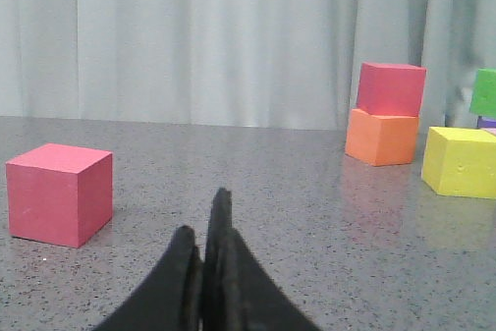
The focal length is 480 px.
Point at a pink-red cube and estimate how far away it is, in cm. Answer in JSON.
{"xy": [61, 193], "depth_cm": 35.8}
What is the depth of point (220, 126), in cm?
79.4
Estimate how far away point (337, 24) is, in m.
0.769
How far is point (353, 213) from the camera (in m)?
0.455
